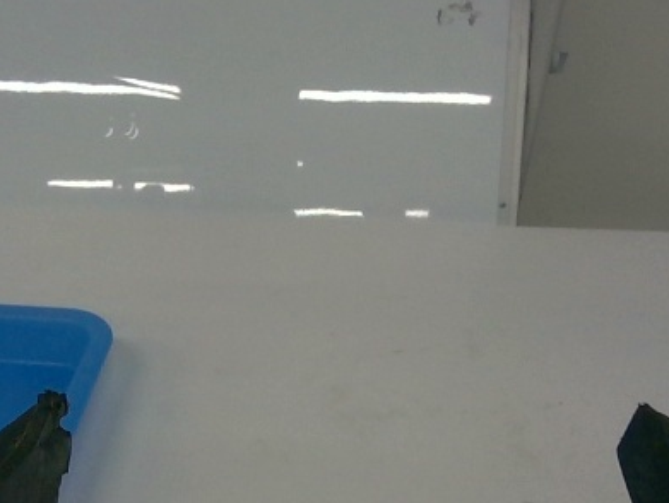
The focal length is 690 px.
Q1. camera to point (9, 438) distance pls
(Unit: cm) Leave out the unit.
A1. 8.3

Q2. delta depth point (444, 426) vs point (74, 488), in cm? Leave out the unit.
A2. 7.1

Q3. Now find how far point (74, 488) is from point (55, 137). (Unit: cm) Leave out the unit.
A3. 39.2

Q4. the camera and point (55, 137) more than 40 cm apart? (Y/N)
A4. Y

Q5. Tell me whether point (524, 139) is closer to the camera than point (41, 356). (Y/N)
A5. N

